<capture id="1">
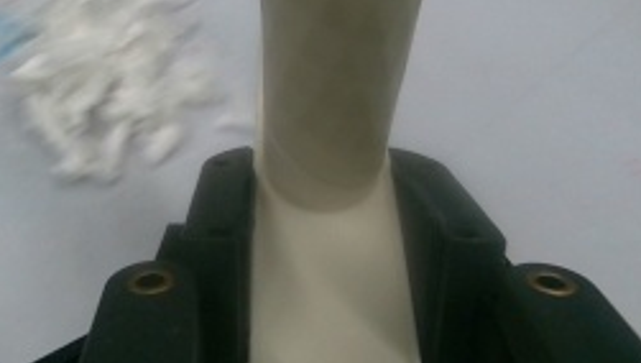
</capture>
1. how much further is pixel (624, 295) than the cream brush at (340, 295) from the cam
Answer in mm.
153
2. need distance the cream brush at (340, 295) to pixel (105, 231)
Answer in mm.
165
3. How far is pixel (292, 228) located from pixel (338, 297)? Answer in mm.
14
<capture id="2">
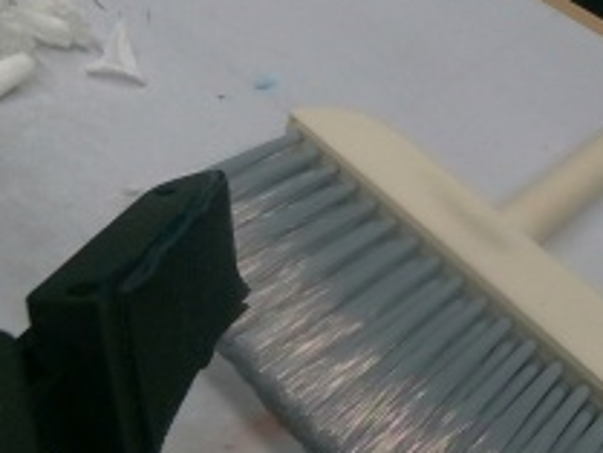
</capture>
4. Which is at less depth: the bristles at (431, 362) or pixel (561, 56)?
bristles at (431, 362)
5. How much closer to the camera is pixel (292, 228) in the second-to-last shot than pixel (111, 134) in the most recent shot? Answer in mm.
132
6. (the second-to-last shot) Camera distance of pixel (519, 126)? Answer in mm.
291
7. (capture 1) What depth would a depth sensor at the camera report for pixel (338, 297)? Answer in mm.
89
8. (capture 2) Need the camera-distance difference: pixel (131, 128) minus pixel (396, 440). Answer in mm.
77
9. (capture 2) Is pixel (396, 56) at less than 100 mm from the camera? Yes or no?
no
